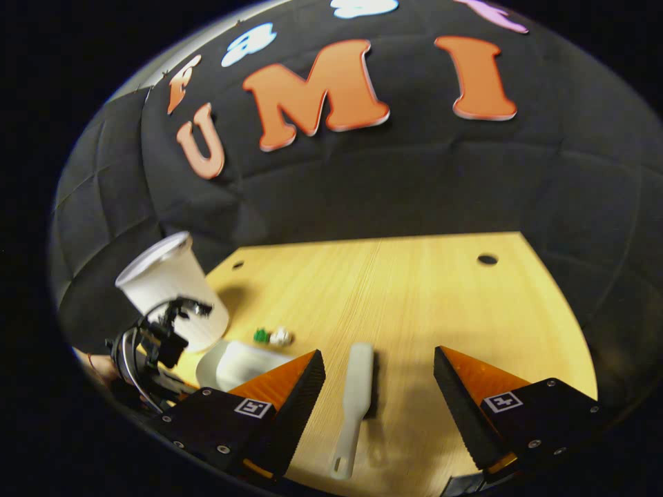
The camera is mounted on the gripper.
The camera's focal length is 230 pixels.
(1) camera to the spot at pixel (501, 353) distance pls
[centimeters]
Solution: 20.8
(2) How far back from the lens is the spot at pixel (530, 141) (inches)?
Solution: 11.6
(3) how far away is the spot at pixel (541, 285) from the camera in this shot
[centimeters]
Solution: 27.6
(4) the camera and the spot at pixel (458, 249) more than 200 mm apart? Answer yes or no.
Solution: Yes
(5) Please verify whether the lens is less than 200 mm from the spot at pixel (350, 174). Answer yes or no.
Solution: No
